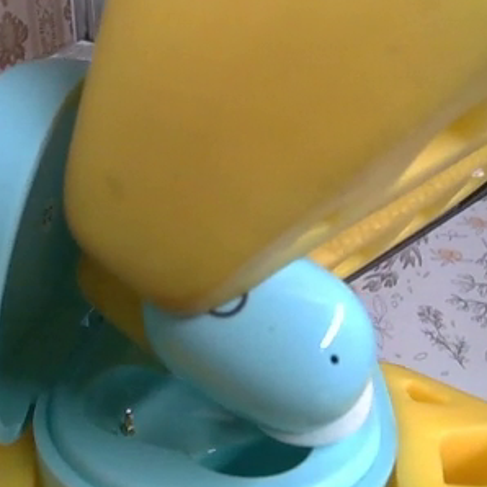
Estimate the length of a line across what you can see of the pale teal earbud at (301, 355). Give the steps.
Physical span ≈ 1.6 cm
Endpoints: (197, 386), (372, 335)
Span in the image = √((372 - 197)² + (386 - 335)²) = 182 px
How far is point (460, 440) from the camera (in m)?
0.068
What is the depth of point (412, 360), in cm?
40.7
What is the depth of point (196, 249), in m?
0.048
